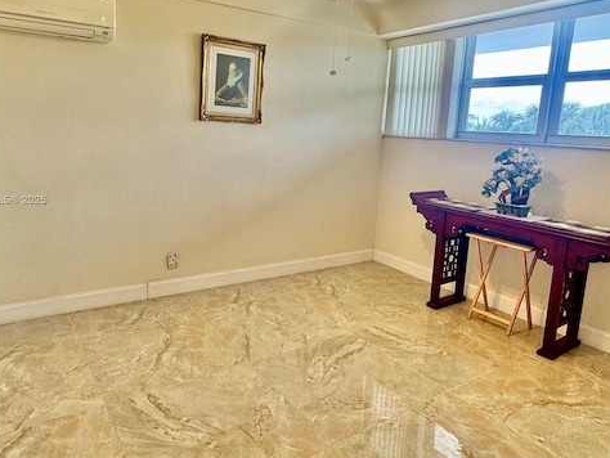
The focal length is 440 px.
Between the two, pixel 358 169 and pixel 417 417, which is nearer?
pixel 417 417

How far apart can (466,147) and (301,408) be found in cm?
244

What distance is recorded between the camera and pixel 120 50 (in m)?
2.80

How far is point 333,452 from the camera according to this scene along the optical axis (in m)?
1.86

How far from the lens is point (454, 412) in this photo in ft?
7.09

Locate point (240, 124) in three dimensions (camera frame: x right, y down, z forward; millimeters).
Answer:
(-512, -828, 3423)

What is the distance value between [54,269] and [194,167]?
1.17 meters

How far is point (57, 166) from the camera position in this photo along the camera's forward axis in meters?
2.77

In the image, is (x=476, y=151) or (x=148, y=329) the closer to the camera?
(x=148, y=329)

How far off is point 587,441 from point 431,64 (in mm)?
2912

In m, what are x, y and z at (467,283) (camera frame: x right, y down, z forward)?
(1.31, 0.43, 3.64)

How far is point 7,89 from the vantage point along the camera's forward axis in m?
2.52

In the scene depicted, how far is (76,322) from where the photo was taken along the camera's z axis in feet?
9.37

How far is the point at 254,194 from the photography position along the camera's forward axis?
3641mm

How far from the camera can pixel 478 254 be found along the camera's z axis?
3.46m

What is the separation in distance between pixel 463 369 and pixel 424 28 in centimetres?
266

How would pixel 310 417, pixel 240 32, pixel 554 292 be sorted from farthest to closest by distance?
pixel 240 32, pixel 554 292, pixel 310 417

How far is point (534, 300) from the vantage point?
320 centimetres

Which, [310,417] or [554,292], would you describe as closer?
[310,417]

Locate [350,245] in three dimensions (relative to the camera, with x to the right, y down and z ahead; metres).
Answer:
(0.44, 0.15, 4.37)

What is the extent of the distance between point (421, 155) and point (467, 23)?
3.65 feet

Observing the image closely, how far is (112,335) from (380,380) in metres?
1.61

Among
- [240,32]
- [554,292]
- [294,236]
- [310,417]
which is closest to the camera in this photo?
[310,417]
